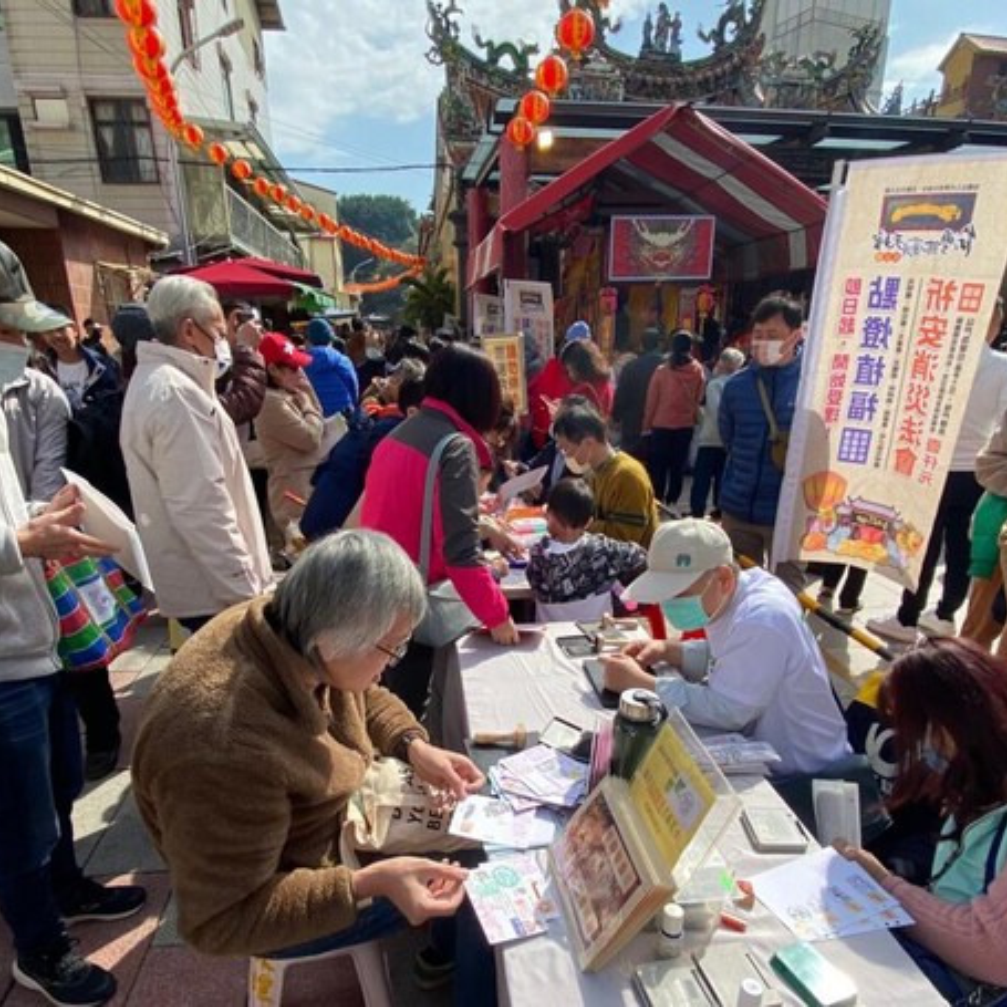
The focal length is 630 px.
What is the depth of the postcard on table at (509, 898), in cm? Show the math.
Opposite edges: (509, 854), (509, 943)
True size: about 18.8 cm
Apparent size = 943 - 854 = 89 px
Distance from the camera = focal length * true size / apparent size = 630 * 18.8 / 89 = 133.1 cm
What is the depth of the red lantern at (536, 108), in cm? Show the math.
Opposite edges: (534, 89), (534, 125)
True size: about 33.4 cm
Apparent size = 125 - 89 = 36 px
Distance from the camera = focal length * true size / apparent size = 630 * 33.4 / 36 = 584.5 cm
